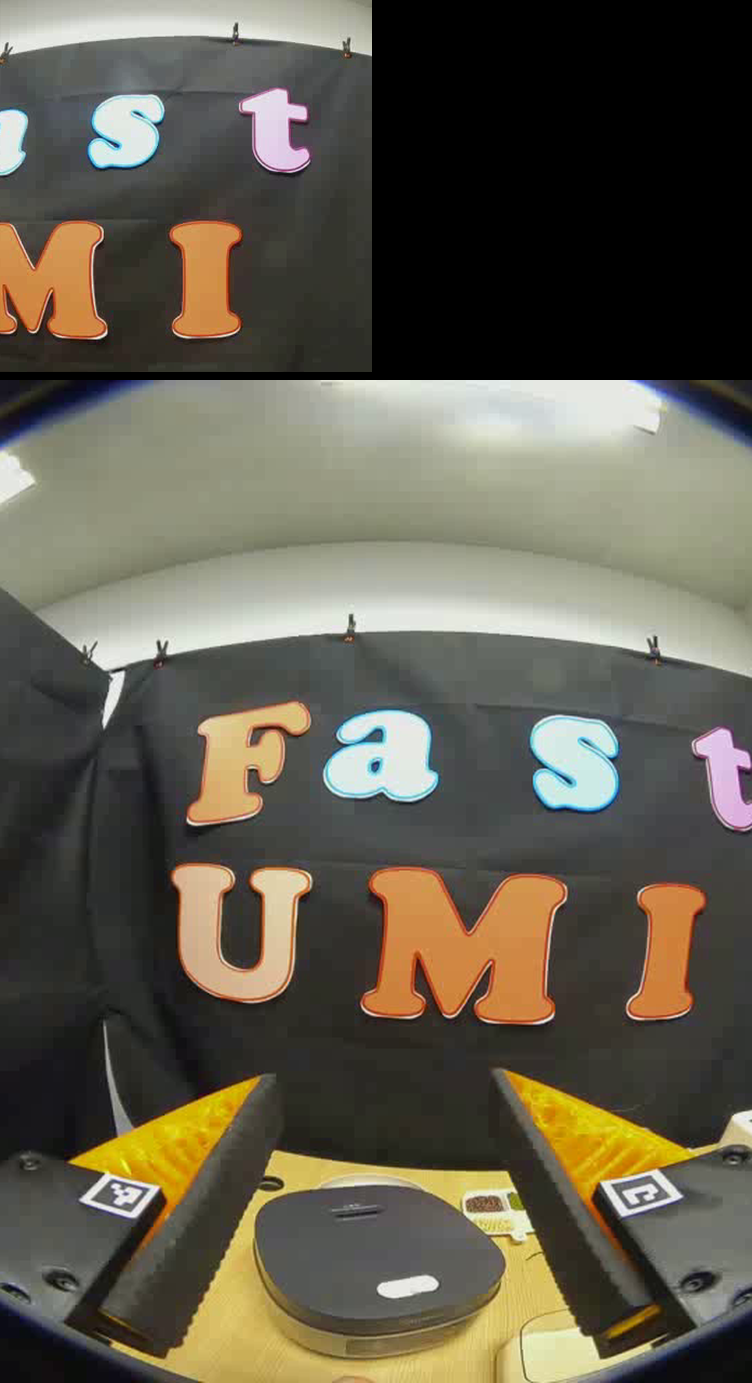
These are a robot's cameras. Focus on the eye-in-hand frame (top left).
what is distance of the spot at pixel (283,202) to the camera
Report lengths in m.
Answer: approximately 0.817 m
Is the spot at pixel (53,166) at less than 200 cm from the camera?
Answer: yes
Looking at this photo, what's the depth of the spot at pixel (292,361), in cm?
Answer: approximately 68.4 cm
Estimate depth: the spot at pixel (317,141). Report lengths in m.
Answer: approximately 0.875 m
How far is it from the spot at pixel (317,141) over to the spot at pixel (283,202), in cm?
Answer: approximately 22.6 cm
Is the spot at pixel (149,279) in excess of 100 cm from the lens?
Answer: no
